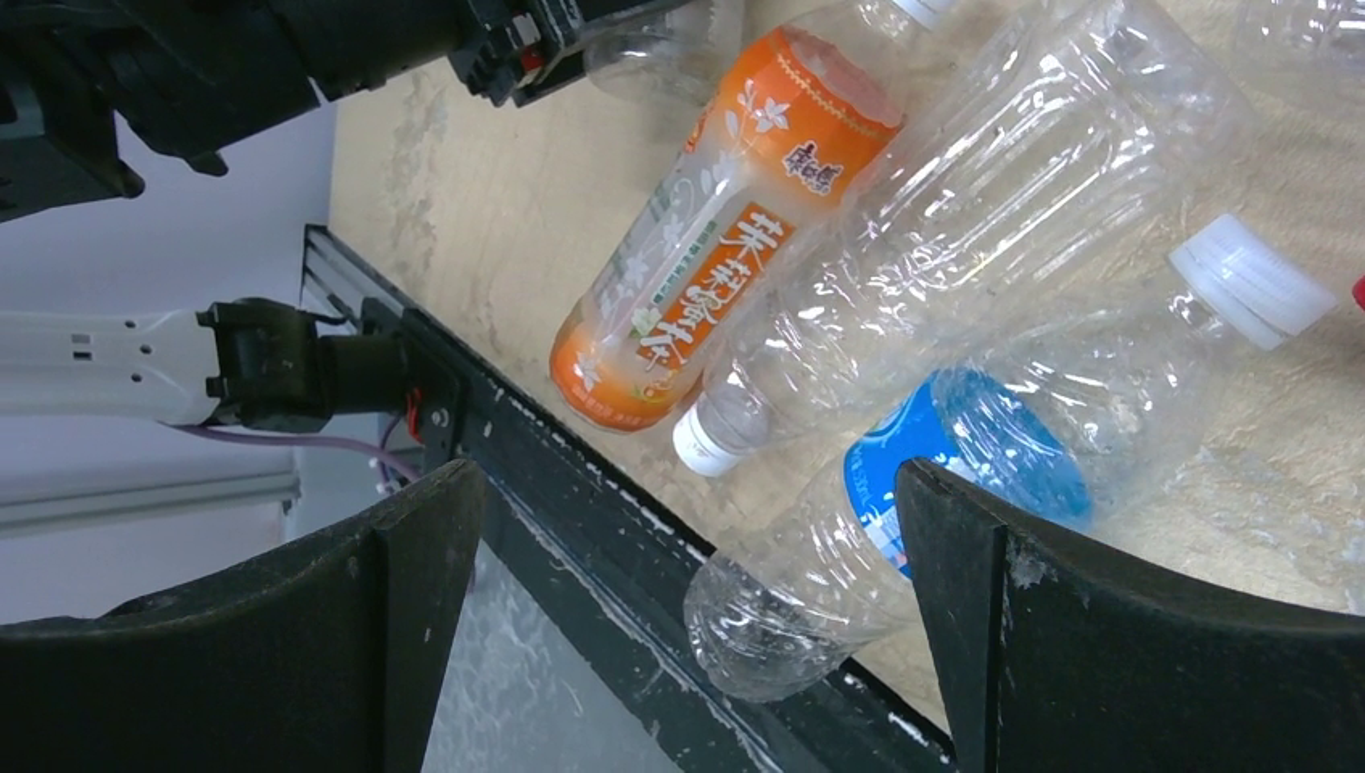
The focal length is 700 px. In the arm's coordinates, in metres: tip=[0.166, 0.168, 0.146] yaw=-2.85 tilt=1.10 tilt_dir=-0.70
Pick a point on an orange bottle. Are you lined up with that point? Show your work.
Orange bottle: at (804, 116)
Where the gripper would land, going straight down: (895, 439)
Gap right in the picture ≈ -0.029 m
Gap up in the picture ≈ 0.101 m
Picture right, in the arm's axes = (cos(yaw), sin(yaw)) = (cos(-2.85), sin(-2.85)) = (-0.958, -0.287)
Picture up, in the arm's axes = (-sin(yaw), cos(yaw)) = (0.287, -0.958)
Move = gap right × picture right + gap up × picture up = -0.029 × (-0.958, -0.287) + 0.101 × (0.287, -0.958) = (0.057, -0.088) m
New position = tip + move = (0.166, 0.168) + (0.057, -0.088) = (0.223, 0.080) m
Length of the move = √(0.057² + (-0.088)²) = 0.105 m
Lined up (within 0.02 m)? 0.105 ≥ 0.02, so no
